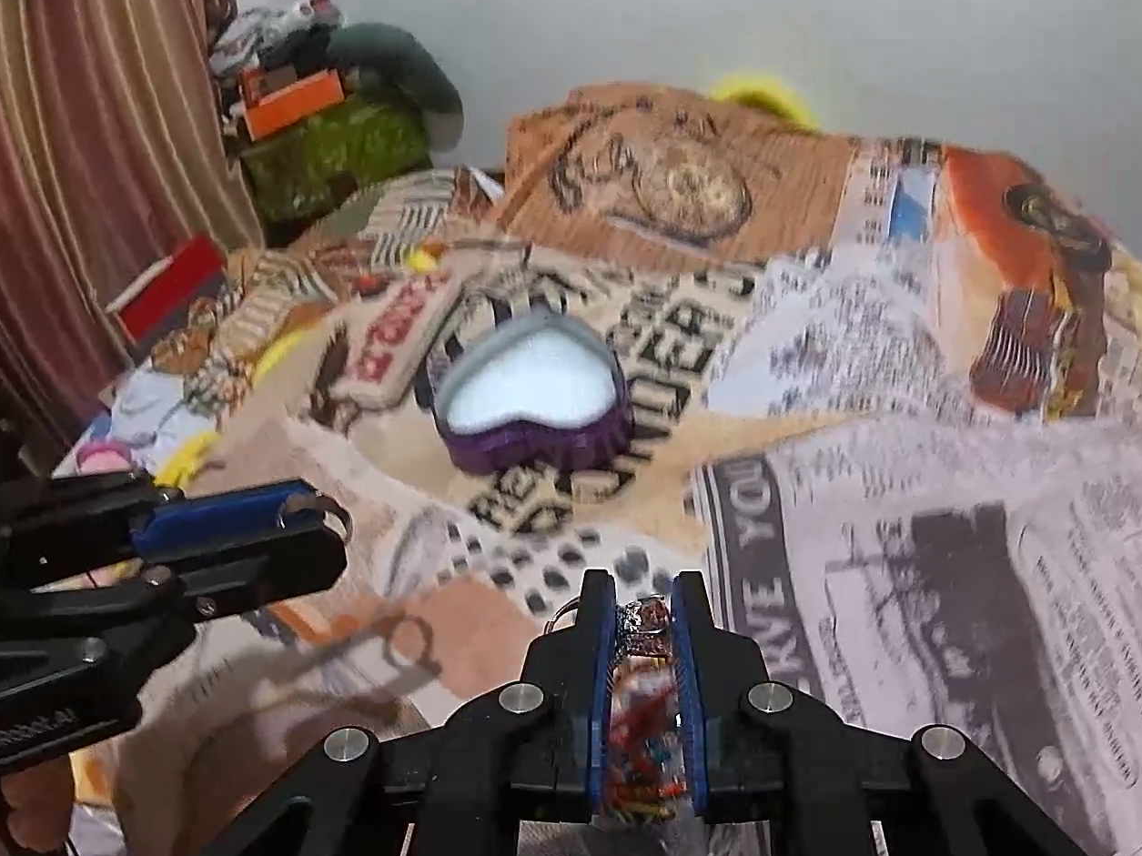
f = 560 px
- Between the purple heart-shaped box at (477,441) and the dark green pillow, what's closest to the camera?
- The purple heart-shaped box
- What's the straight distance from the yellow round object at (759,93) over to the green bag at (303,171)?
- 1243 mm
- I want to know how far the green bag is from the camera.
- 1243 mm
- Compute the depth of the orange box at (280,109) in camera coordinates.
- 1052 mm
